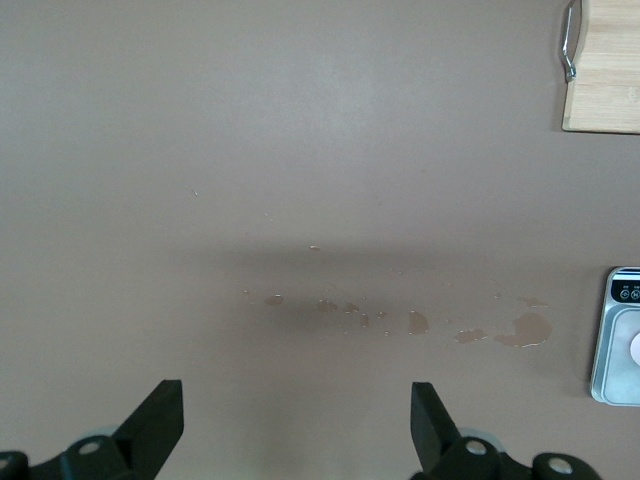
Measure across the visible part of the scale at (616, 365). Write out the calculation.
Physical span ≈ 19.4 cm
Edges: (615, 269), (615, 405)
Span in pixels = 405 - 269 = 136 px
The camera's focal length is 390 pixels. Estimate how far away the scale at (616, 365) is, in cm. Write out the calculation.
Depth = focal length * physical span / span in pixels = 390 * 19.4 / 136 = 55.6 cm
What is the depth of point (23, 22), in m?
0.492
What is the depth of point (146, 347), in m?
0.577
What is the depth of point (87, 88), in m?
0.506
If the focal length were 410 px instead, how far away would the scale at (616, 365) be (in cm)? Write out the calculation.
Depth = focal length * physical span / span in pixels = 410 * 19.4 / 136 = 58.5 cm
